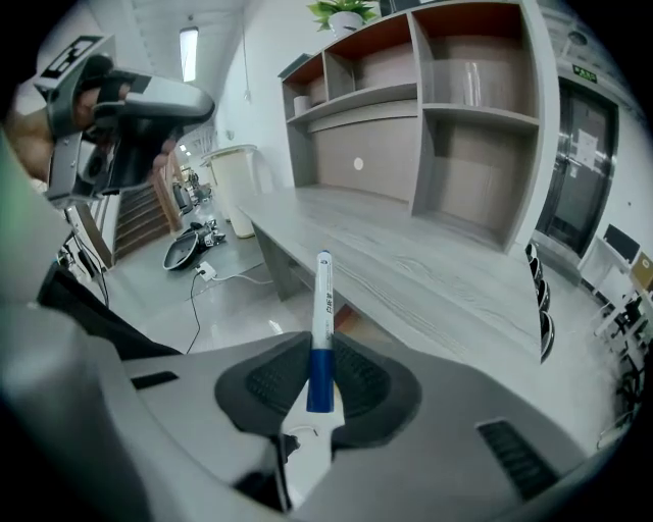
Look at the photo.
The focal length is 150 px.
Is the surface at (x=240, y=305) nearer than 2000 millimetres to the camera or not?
yep
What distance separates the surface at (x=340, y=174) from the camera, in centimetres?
Approximately 67.9 centimetres.
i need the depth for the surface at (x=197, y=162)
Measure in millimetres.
Roughly 3779 millimetres.
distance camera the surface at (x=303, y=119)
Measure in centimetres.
Depth: 56.0 centimetres.
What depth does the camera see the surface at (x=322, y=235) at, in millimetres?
Approximately 313 millimetres.
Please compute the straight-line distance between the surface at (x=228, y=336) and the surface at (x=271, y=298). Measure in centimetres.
That's roughly 40.3 centimetres.
